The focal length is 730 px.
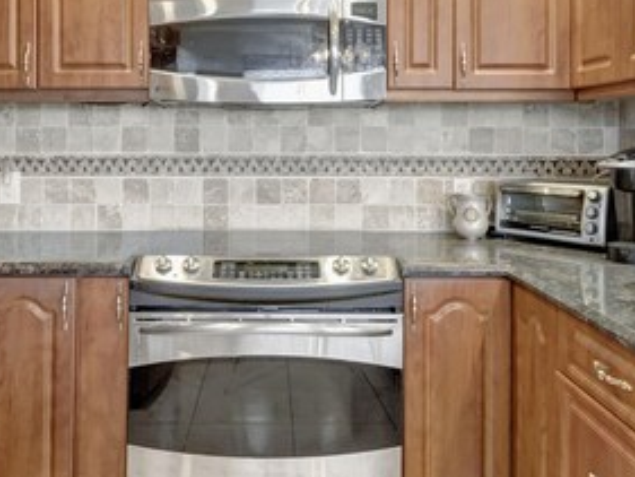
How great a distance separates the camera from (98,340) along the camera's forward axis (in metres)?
2.13

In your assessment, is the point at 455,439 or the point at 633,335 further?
the point at 455,439

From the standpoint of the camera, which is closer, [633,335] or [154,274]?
[633,335]

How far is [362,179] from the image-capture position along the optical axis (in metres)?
2.74

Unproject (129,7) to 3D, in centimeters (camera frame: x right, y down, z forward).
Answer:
(-62, -76, 230)

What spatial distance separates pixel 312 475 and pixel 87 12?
63.1 inches

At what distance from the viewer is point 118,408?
2.16 metres

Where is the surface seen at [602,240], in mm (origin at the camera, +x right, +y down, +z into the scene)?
(871, -4, 2348)

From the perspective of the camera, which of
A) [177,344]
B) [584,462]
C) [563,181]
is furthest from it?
[563,181]

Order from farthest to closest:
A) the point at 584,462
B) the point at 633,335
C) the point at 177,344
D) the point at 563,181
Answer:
the point at 563,181
the point at 177,344
the point at 584,462
the point at 633,335

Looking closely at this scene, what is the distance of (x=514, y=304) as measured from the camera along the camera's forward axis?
218 centimetres

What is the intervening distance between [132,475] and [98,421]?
7.1 inches

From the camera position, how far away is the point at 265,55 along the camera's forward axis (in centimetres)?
231

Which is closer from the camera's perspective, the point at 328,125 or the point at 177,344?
the point at 177,344

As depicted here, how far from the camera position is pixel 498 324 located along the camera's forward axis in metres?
2.20

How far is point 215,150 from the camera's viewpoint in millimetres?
2677

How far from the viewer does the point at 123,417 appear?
7.11 ft

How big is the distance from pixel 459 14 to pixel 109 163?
4.46 feet

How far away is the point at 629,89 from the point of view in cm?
217

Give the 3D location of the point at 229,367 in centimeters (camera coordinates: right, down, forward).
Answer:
(-25, 36, 211)

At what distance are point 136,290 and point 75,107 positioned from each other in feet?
2.93

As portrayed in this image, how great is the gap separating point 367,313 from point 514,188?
82 centimetres

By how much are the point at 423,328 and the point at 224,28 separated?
112cm
